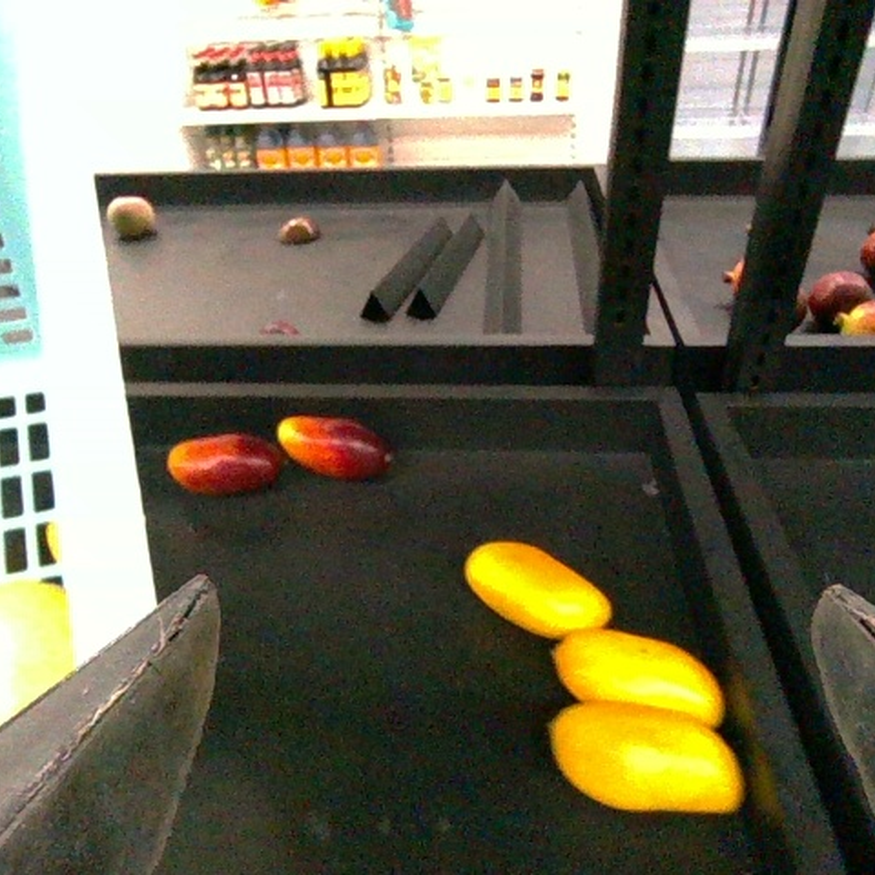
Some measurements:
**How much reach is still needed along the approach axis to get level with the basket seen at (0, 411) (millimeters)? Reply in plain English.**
For the fingertips to be even with the basket seen at (0, 411), the arm must advance 244 mm.

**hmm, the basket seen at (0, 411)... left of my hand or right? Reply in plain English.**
To line up with the basket seen at (0, 411), the gripper must shift left.

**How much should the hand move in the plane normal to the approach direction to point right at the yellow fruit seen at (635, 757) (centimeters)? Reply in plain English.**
In gripper coordinates, pointing the fingers straight at the yellow fruit seen at (635, 757) calls for a shift of 10.9 cm right and 34.7 cm down.

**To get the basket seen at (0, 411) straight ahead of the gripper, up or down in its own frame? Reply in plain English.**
In the end effector's frame, the vertical direction toward the basket seen at (0, 411) is down.

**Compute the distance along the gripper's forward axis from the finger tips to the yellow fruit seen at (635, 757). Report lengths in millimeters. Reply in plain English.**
Ignoring sideways offset, the yellow fruit seen at (635, 757) is ahead of the fingertips along the tool axis by 234 mm.

